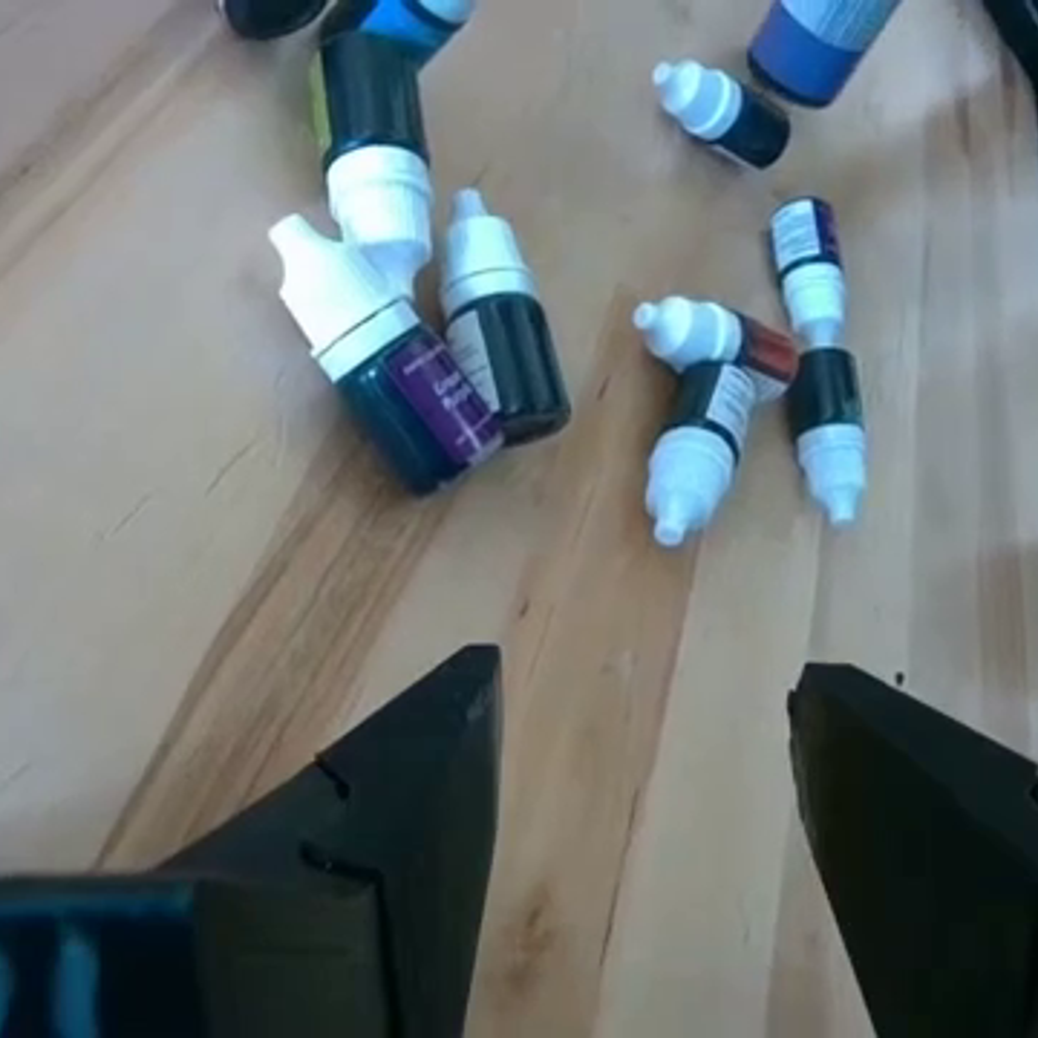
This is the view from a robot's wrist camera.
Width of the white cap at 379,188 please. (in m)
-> 0.012 m
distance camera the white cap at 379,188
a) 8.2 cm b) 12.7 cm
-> b)
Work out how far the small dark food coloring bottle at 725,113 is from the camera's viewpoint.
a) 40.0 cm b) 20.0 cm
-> b)
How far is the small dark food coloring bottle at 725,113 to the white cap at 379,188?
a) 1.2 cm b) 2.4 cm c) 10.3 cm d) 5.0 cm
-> c)
